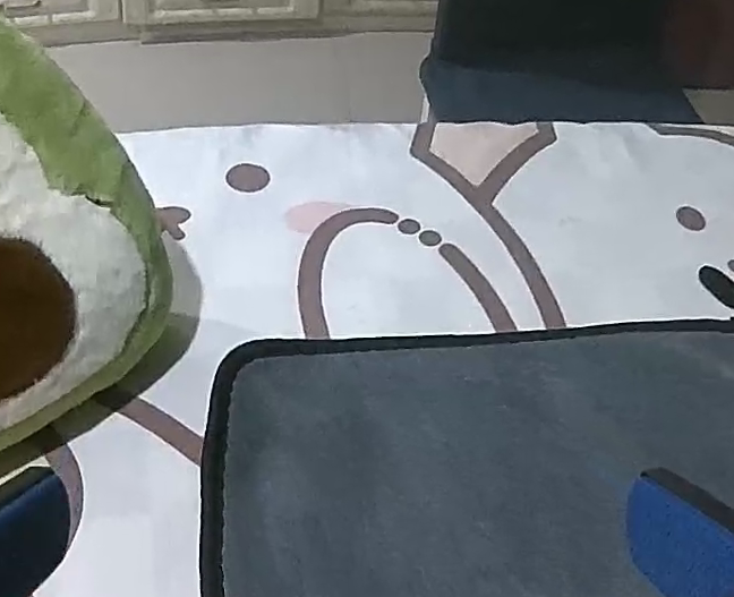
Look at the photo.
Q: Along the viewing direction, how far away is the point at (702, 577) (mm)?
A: 114mm.
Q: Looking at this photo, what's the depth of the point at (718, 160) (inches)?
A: 20.8in.
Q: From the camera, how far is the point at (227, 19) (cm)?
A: 197.4cm.
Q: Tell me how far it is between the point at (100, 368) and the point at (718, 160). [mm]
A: 414mm.
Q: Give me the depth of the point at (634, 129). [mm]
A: 541mm.
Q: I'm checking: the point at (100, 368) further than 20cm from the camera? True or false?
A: True.
